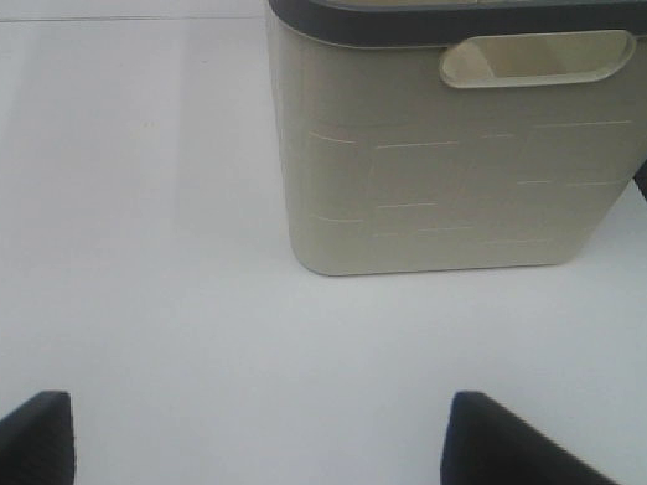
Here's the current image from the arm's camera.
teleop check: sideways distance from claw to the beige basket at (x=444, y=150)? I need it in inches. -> 4.3 right
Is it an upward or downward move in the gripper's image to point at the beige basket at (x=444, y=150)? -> up
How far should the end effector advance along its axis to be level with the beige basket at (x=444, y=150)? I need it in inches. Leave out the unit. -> 9.9
